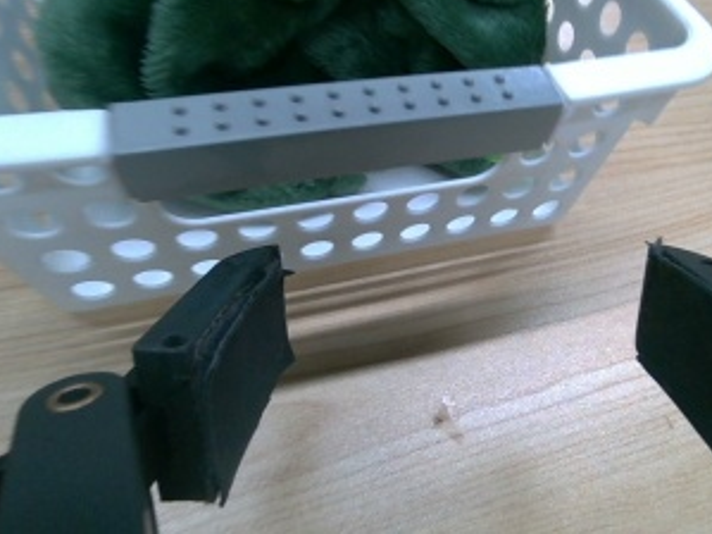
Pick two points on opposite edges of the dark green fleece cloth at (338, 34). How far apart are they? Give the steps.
Real size ≈ 13.9 cm
Edge pixels: (36, 34), (544, 34)
Apparent size = 544 - 36 = 508 px
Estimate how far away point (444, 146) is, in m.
0.101
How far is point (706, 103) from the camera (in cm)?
22.7
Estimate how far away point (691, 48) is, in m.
0.112
